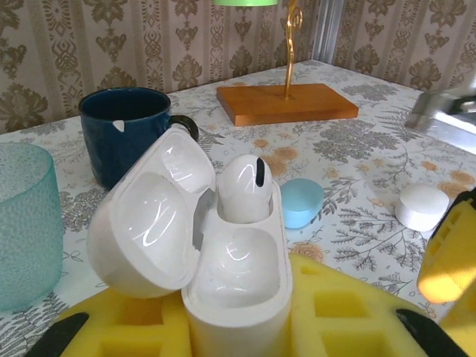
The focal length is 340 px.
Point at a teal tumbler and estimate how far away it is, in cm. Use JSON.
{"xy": [0, 223], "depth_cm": 18.3}
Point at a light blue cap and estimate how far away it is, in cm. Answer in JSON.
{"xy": [302, 202], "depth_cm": 31.4}
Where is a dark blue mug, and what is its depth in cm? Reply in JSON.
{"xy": [129, 133], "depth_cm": 30.8}
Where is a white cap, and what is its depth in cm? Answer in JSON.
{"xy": [422, 206], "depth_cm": 31.9}
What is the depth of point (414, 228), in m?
0.324
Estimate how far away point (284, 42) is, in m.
0.797
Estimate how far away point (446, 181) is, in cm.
40.4
